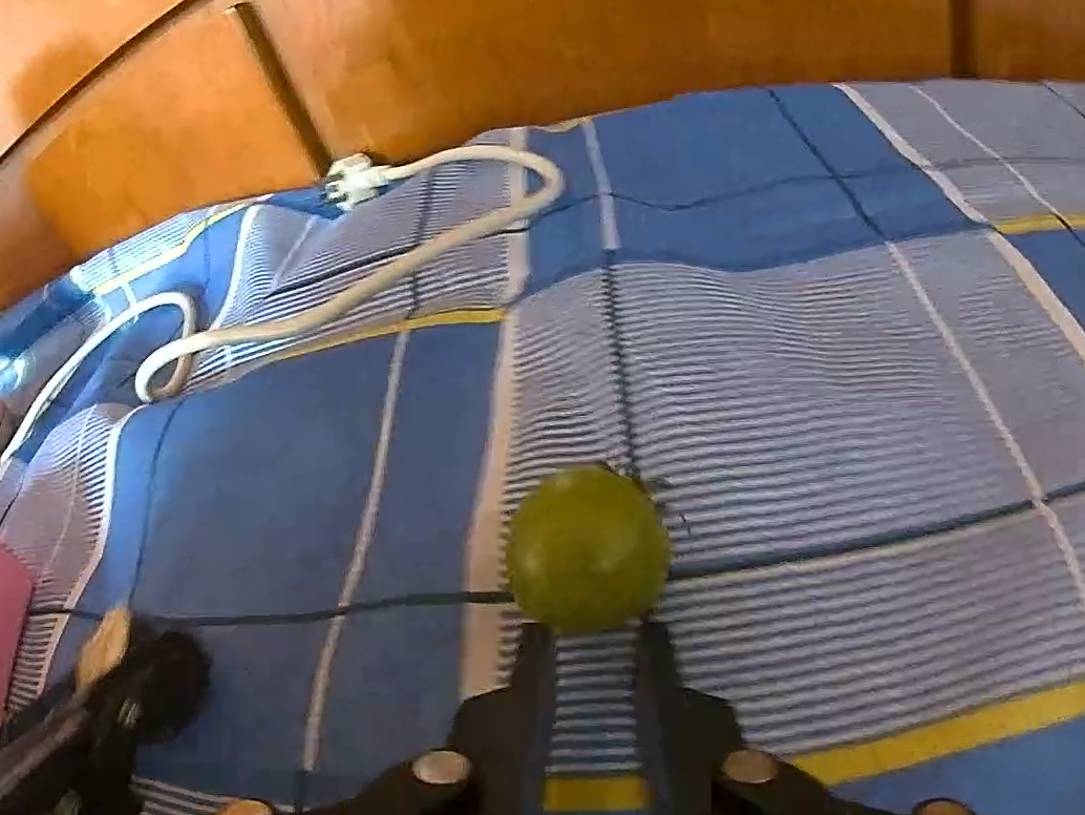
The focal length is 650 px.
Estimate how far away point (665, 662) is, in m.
0.106
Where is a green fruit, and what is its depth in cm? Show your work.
Position in the image: (588, 547)
Edges: (582, 465), (593, 633)
Span in the image = √((593 − 582)² + (633 − 465)²) = 168 px
Physical span ≈ 3.3 cm
Depth = focal length × physical span / span in the image = 650 × 3.3 / 168 = 12.8 cm
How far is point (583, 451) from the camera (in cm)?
16.5
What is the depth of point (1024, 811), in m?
0.085
